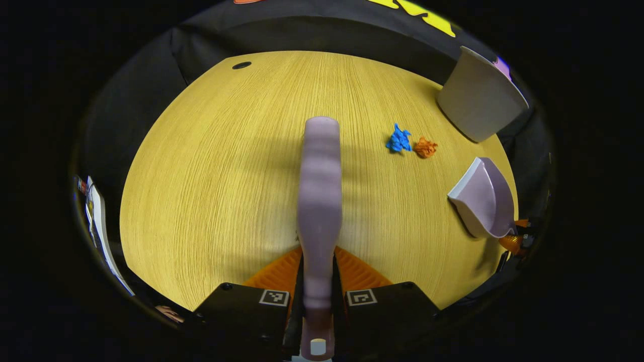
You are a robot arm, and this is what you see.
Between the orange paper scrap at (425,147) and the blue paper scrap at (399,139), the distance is 0.050m.
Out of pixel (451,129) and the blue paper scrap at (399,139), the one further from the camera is pixel (451,129).
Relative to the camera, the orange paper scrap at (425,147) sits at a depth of 0.187m.
